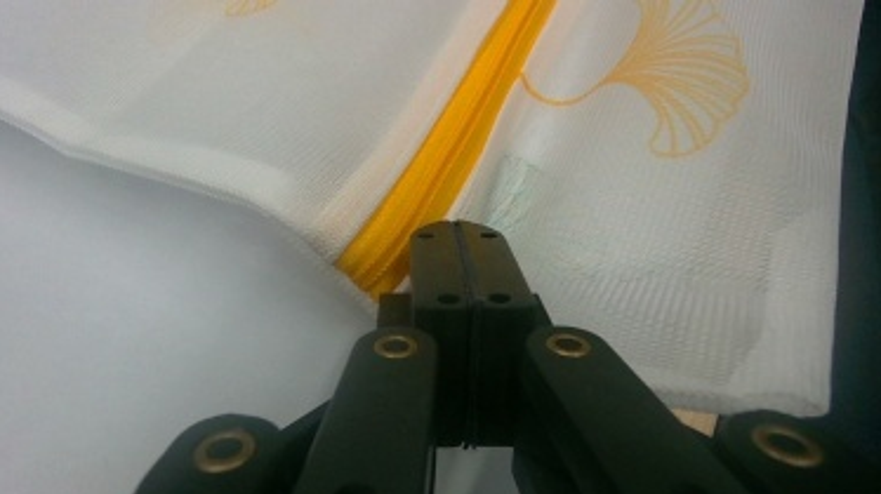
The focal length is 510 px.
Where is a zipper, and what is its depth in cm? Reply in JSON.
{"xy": [458, 147], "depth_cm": 11.6}
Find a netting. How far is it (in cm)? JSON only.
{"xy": [651, 236], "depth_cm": 10.6}
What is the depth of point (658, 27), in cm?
14.7
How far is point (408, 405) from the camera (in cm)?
6.1
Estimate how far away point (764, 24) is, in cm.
14.6
